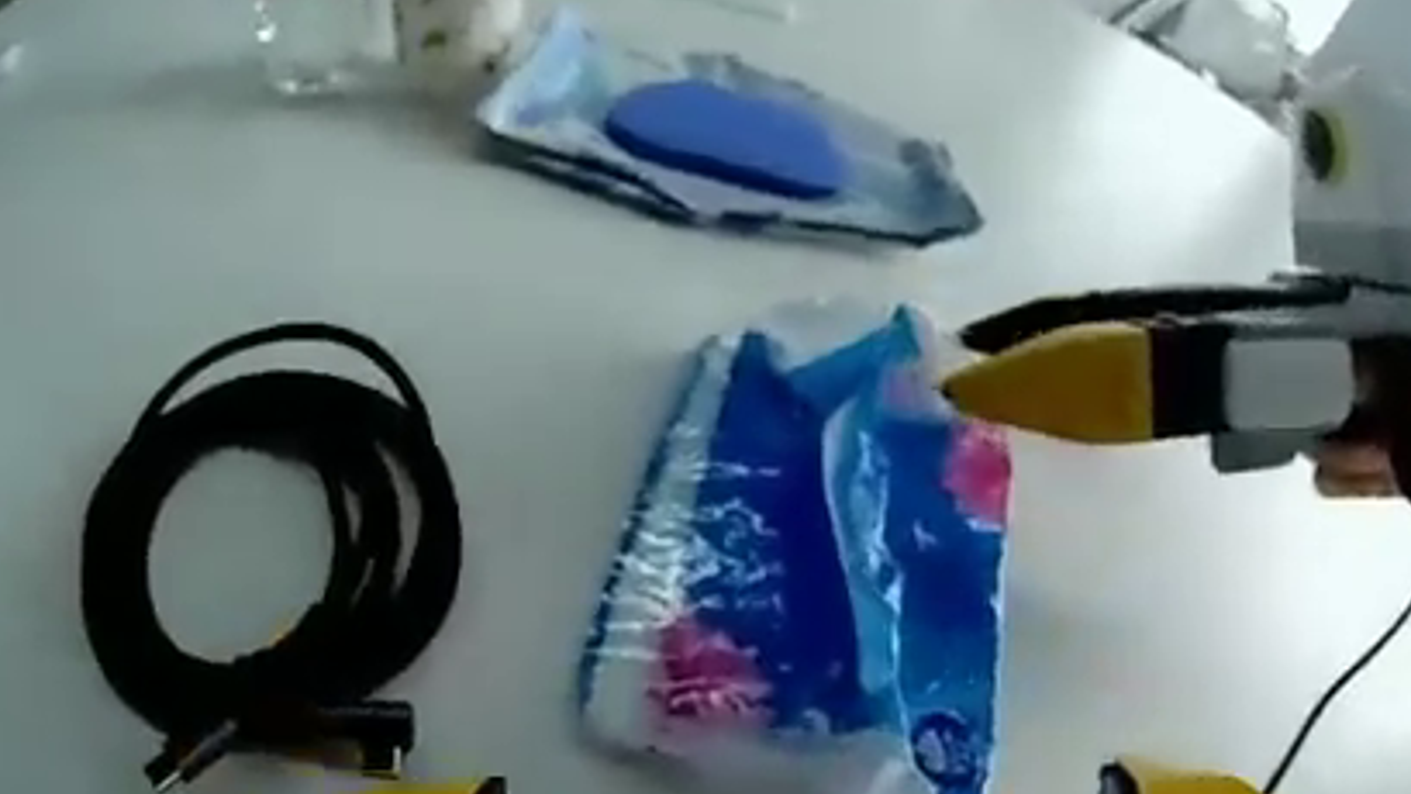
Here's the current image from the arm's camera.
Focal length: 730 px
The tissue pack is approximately 109 mm in width.
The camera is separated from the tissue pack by 176 mm.
